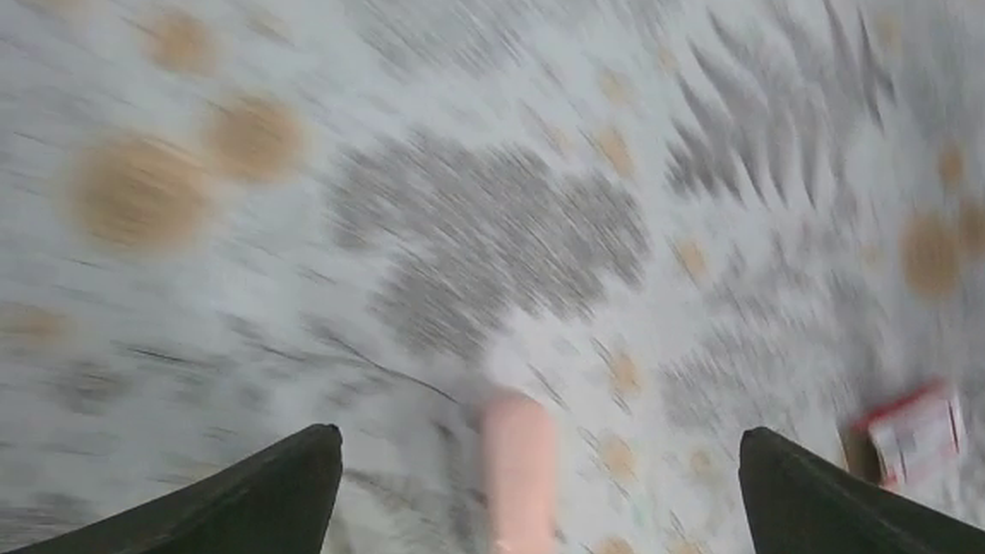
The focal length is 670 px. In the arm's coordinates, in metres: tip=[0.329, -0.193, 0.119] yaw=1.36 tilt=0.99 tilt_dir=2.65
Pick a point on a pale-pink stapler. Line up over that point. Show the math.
Pale-pink stapler: at (519, 429)
Where the gripper would land: (426, 418)
Offset right in the image ≈ 0.023 m
Offset up in the image ≈ -0.002 m
Image right, in the arm's axes = (cos(yaw), sin(yaw)) = (cos(1.36), sin(1.36)) = (0.209, 0.978)
Image up, in the arm's axes = (-sin(yaw), cos(yaw)) = (-0.978, 0.209)
Move = offset right × image right + offset up × image up = 0.023 × (0.209, 0.978) + (-0.002) × (-0.978, 0.209) = (0.007, 0.022) m
New position = tip + move = (0.329, -0.193) + (0.007, 0.022) = (0.336, -0.171) m
Distance to move = √(0.007² + 0.022²) = 0.023 m
Lined up already (within 0.02 m)? 0.023 ≥ 0.02, so no
